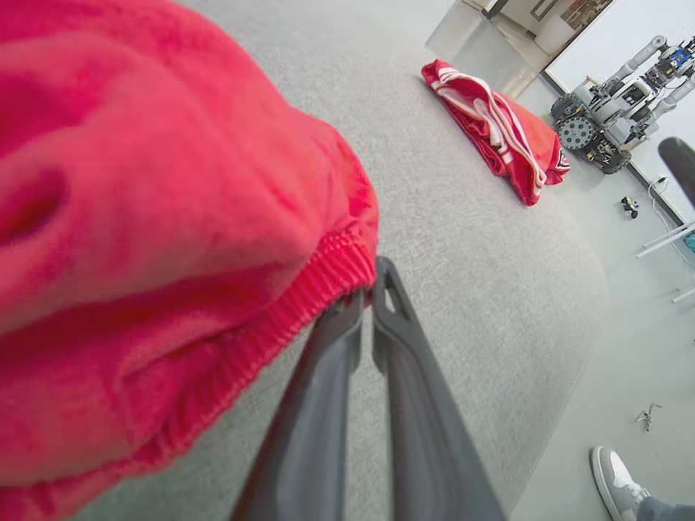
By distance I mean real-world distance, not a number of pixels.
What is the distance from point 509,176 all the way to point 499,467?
0.945ft

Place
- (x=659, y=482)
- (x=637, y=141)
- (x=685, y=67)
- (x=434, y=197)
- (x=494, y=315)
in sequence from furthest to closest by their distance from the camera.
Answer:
1. (x=637, y=141)
2. (x=685, y=67)
3. (x=659, y=482)
4. (x=434, y=197)
5. (x=494, y=315)

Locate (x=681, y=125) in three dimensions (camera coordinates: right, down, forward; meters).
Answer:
(2.596, -1.047, 2.520)

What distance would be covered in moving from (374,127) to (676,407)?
1.906 meters

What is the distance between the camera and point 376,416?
150mm

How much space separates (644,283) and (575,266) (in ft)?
6.893

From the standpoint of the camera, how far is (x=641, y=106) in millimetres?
2234

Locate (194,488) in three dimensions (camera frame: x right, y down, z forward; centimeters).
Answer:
(-4.5, 6.8, 10.6)

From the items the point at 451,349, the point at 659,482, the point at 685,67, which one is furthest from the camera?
the point at 685,67

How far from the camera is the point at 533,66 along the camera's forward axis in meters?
3.407

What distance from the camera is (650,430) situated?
1.225 metres

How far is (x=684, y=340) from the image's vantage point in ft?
5.829

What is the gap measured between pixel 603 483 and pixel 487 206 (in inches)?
43.18

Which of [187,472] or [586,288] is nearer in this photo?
[187,472]

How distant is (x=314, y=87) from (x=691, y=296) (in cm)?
301.8

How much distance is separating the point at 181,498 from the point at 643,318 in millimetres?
2169

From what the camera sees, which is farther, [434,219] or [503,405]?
[434,219]

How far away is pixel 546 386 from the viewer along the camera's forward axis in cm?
23.6

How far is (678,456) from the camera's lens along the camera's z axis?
1.235m

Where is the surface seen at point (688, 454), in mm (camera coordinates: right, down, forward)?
(1315, 754, 1270)

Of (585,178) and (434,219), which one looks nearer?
(434,219)

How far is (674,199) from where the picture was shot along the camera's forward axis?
283.7 centimetres

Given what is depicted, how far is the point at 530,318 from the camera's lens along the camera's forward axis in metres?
0.260
